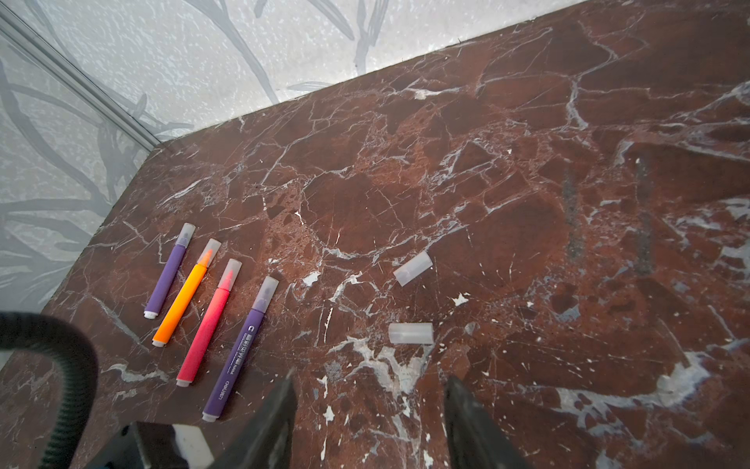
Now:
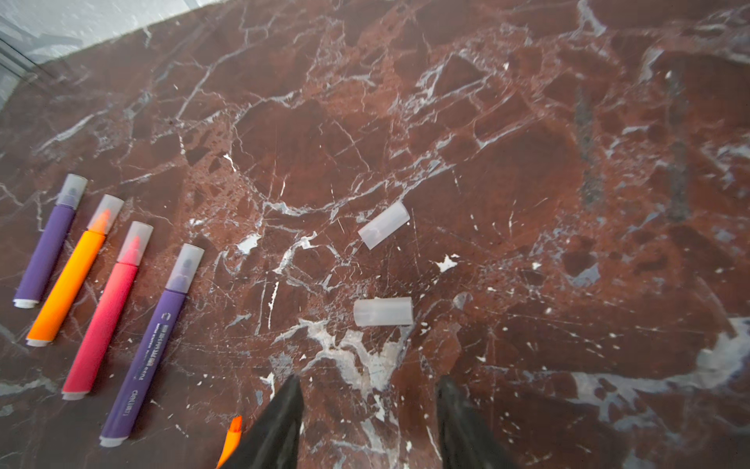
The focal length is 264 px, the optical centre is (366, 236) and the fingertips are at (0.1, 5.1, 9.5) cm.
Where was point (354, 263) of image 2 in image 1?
[389, 296]
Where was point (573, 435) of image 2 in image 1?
[556, 436]
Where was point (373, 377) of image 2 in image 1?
[402, 383]
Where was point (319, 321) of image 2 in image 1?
[362, 339]
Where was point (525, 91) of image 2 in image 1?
[524, 171]
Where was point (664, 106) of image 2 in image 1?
[634, 185]
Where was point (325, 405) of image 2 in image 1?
[365, 402]
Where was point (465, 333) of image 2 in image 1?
[473, 353]
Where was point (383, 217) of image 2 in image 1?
[412, 263]
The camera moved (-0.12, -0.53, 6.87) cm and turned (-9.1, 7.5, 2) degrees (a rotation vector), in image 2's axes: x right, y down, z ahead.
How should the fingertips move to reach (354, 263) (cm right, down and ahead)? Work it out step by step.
Match in image 1: (389, 296)
Lens distortion: small, but non-square pixels can throw off triangulation
Depth by eye ≈ 18.9 cm
Right of the camera = (x - centre x) × depth / focal length = (354 - 366) × 18.9 / 264 = -0.9 cm
Down from the camera = (y - centre y) × depth / focal length = (263 - 236) × 18.9 / 264 = 1.9 cm
Offset = (right, down, depth) - fingertips = (-0.9, 1.9, 18.9) - (0.1, 5.1, 9.5) = (-1.0, -3.2, 9.4) cm
Is that point where the fingertips would close? no
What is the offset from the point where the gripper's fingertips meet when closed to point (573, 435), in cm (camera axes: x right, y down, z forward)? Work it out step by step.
Match in image 1: (556, 436)
Lens distortion: small
With the camera's turn undone = (556, 436) rotated by (9.1, -7.5, -2) degrees = (499, 360)
Parallax in y = 360 - 435 = -75 px
Pixels from centre = 360 - 236 = 124 px
Depth = (focal length × move down - pixels from centre × move ahead) / parallax = (264 × (-0.53) - 124 × 6.87) / (-75) = (-139.92 - 851.88) / (-75) = -991.8 / (-75) = 13.2 cm
Right of the camera ≈ 10.4 cm
Down from the camera ≈ 9.3 cm
Offset = (right, down, depth) - fingertips = (10.4, 9.3, 13.2) - (0.1, 5.1, 9.5) = (10.3, 4.2, 3.7) cm
Is that point where the fingertips would close? no
